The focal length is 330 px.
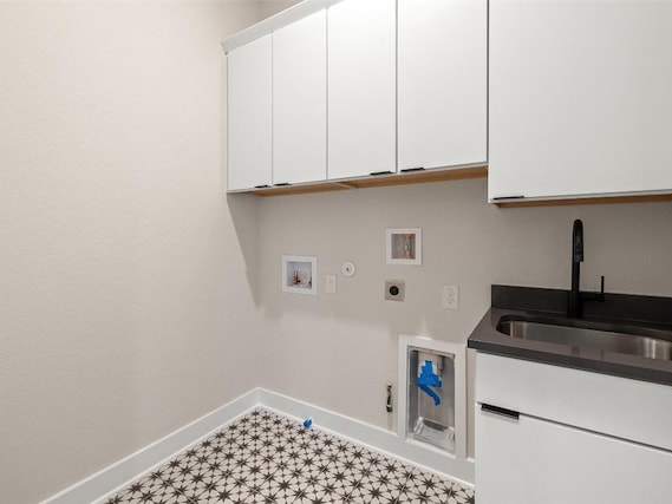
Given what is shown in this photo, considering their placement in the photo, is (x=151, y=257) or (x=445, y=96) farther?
(x=151, y=257)

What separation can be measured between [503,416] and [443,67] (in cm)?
131

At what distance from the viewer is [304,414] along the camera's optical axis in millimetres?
2131

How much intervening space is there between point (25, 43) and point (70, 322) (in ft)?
3.68

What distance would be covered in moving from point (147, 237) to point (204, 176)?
1.65 ft

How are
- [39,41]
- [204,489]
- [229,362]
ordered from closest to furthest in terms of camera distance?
[39,41], [204,489], [229,362]

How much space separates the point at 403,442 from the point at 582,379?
1.10 m

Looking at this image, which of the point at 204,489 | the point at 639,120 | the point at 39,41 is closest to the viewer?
the point at 639,120

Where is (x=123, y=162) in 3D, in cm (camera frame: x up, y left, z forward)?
(43, 102, 155)

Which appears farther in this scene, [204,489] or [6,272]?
[204,489]

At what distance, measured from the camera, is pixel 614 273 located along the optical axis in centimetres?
135

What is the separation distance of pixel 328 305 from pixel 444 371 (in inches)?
29.6

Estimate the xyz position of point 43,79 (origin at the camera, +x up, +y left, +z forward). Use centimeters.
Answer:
(69, 117, 128)

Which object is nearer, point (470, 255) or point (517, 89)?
point (517, 89)

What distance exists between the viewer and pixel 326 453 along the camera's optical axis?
181 centimetres

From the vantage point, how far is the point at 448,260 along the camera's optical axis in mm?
1671

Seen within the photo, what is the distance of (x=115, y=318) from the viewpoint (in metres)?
1.55

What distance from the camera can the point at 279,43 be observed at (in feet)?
5.89

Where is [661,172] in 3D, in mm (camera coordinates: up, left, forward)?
(244, -1004, 1028)

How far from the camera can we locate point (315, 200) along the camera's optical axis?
6.79ft

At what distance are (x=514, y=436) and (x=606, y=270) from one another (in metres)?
0.81

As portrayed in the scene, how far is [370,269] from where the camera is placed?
1892 mm

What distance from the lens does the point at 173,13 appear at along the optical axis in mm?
1748
